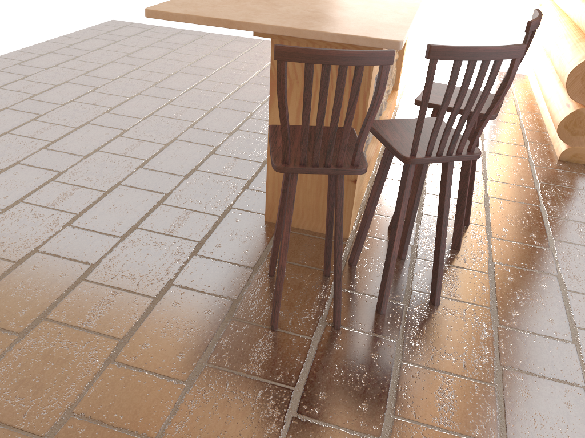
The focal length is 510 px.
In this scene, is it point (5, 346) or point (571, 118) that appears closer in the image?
point (5, 346)

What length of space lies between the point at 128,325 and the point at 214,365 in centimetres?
48

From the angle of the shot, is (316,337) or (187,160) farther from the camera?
(187,160)

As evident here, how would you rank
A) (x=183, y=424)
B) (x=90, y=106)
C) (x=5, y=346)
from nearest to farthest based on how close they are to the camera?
(x=183, y=424), (x=5, y=346), (x=90, y=106)

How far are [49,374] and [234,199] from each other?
163 cm

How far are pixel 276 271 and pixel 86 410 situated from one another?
1.16 m

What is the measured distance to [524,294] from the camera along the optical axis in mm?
2728

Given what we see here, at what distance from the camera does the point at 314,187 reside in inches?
117

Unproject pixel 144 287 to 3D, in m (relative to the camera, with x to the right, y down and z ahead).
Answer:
(-0.76, 0.35, 2.60)

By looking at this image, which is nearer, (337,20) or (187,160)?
(337,20)

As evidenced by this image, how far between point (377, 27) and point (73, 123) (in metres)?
3.00

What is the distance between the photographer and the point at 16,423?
1.91 metres

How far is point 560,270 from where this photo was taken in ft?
9.62

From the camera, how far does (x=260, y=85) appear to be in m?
5.41

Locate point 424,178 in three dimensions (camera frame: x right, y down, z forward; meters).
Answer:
(0.66, -0.21, 2.55)

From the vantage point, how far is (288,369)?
7.23 ft

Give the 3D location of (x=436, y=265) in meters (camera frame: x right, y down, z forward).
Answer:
(0.72, 0.23, 2.51)

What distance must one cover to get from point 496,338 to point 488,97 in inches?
51.8

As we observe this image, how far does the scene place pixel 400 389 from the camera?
7.05ft

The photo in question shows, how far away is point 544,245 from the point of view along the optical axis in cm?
314

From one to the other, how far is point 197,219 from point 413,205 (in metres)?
1.32

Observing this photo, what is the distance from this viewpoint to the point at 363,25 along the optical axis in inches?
90.4

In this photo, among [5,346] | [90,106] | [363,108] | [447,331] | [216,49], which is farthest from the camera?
[216,49]
